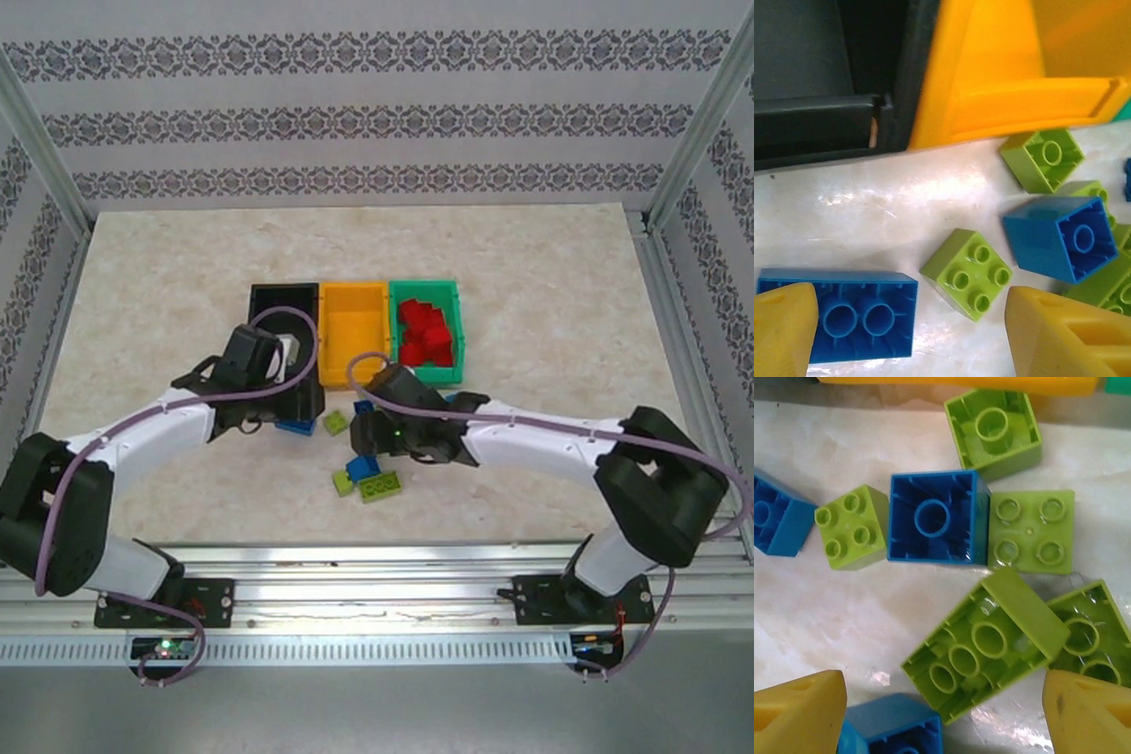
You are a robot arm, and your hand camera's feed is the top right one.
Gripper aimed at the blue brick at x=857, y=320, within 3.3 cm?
No.
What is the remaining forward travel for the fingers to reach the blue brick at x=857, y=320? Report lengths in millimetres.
Approx. 26 mm.
